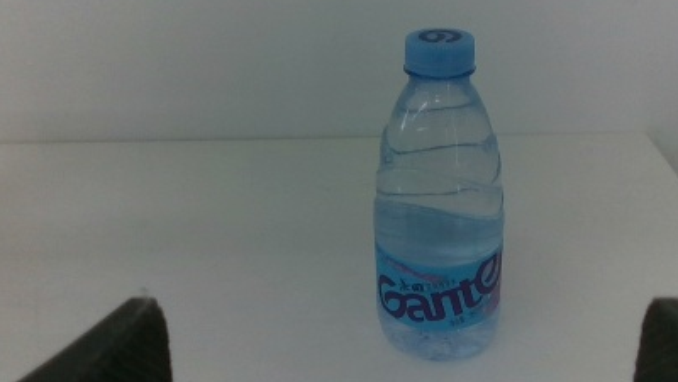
Disregarding distance from the camera, which is smaller: the blue cap seen at (439, 48) or the bottle? Answer: the blue cap
On screen, must the blue cap seen at (439, 48) move down or up to reach the bottle? Answer: down
